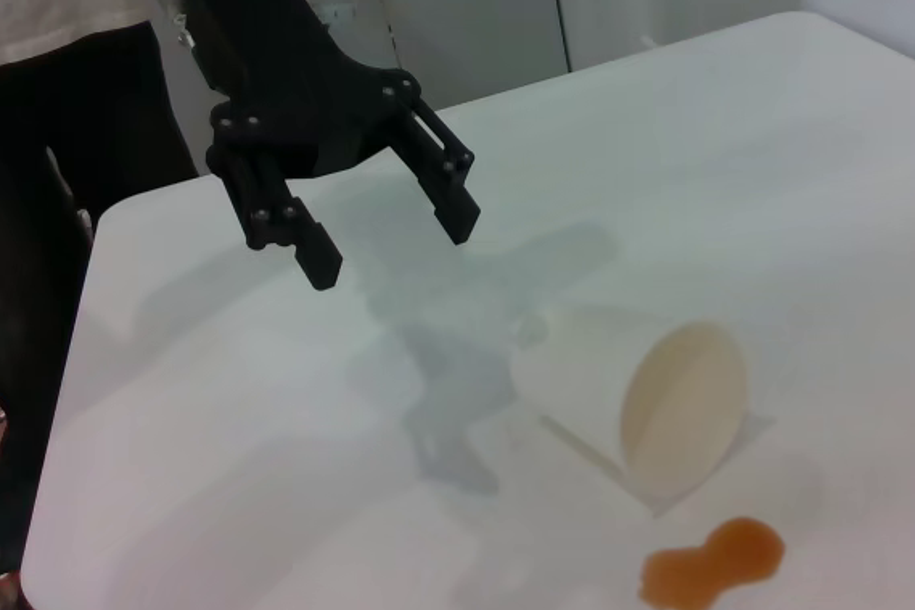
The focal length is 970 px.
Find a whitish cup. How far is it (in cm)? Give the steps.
Location: (650, 391)
Edges: (515, 384), (742, 418)
Size in pixels = sqrt((742 - 515)^2 + (418 - 384)^2) = 230 px
Actual size ≈ 11.1 cm
Depth = focal length * actual size / size in pixels = 970 * 11.1 / 230 = 46.8 cm
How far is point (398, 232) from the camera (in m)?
0.639
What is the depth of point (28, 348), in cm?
120.3
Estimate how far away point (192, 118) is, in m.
1.716
